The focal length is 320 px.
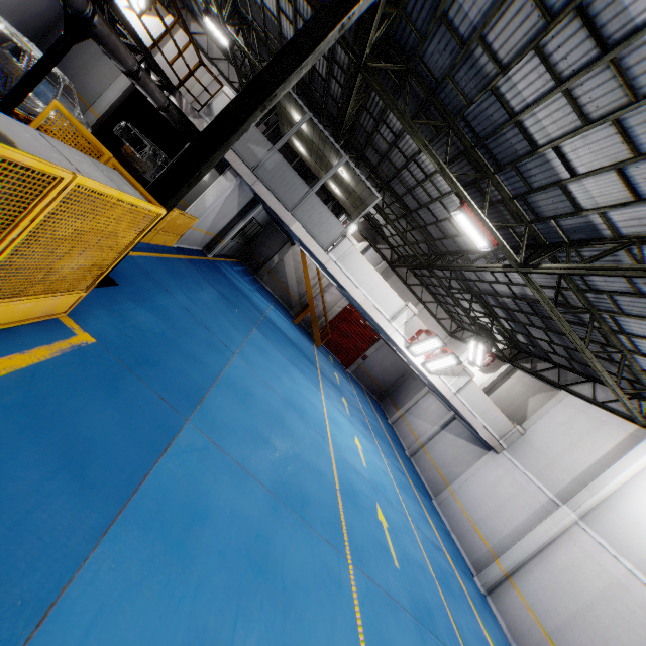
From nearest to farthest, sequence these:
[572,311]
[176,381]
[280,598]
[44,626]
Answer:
[44,626] → [280,598] → [176,381] → [572,311]

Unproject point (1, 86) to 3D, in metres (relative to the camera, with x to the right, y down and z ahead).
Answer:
(-8.61, -6.34, 8.65)

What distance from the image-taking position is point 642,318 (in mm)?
9078

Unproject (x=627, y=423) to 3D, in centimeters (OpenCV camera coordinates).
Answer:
(1123, 371, 1192)

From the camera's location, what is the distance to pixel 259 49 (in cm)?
1670

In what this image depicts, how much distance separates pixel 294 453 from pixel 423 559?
5.23 metres

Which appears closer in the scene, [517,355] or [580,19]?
[580,19]

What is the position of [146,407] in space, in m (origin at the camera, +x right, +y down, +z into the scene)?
(-2.66, 1.27, 4.88)

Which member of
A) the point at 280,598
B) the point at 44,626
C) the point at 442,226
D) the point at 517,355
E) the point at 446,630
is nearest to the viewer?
the point at 44,626

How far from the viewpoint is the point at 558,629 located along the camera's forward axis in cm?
920

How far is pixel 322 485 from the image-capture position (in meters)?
7.58

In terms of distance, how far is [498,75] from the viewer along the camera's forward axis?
23.4ft

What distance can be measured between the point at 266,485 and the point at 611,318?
37.4 feet

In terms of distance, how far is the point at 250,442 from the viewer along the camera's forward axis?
6465 millimetres

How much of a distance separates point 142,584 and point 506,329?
19.6 m

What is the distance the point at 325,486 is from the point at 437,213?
12236 mm

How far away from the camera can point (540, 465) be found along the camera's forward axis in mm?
13062

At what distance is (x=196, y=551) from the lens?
12.3 ft

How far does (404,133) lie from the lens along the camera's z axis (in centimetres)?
1184

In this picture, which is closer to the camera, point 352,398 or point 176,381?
point 176,381

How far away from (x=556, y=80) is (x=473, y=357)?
17.3 meters

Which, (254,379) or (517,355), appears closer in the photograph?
(254,379)

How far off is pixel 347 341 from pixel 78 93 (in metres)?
21.1
